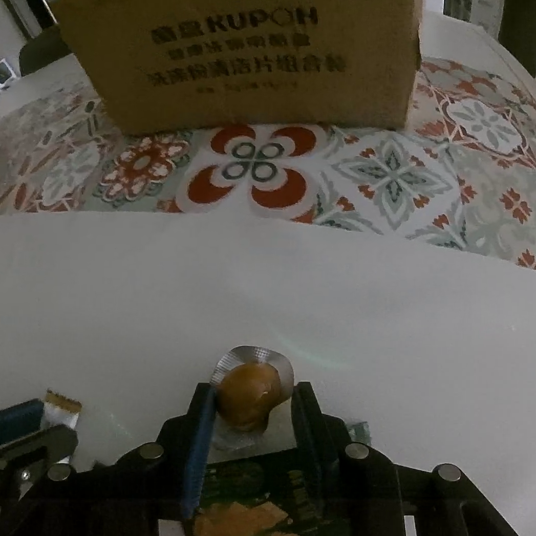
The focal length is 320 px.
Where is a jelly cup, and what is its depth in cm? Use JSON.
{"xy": [252, 397], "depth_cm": 11.2}
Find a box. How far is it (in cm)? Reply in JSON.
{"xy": [249, 51], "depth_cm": 14.5}
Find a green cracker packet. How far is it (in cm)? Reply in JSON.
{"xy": [249, 522], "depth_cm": 10.4}
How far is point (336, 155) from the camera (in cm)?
18.2
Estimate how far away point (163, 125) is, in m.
0.214
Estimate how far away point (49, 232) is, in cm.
20.8
